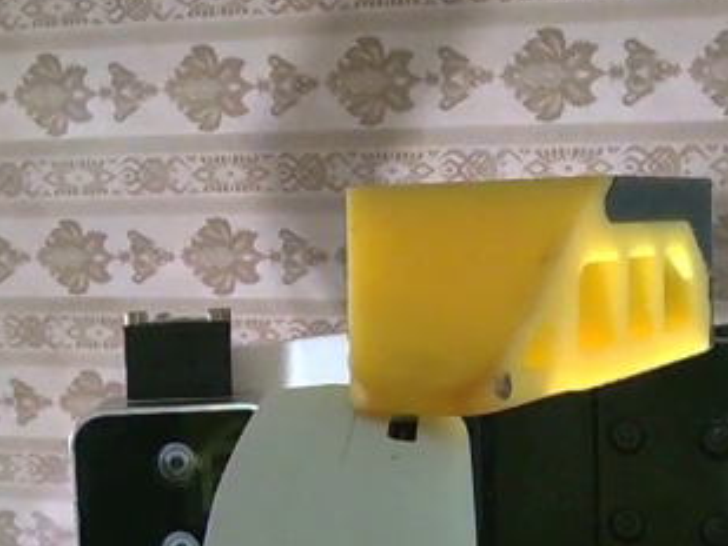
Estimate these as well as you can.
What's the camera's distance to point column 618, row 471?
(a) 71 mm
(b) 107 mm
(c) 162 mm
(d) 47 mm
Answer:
(c) 162 mm
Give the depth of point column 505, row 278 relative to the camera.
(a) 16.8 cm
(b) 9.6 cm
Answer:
(b) 9.6 cm
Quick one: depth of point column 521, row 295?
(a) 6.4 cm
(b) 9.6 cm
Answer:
(b) 9.6 cm
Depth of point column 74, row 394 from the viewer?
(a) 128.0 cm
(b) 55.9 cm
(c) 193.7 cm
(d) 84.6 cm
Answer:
(d) 84.6 cm
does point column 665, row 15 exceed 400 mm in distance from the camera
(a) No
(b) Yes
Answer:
(b) Yes
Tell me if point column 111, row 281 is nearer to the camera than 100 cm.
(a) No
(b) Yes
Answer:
(b) Yes
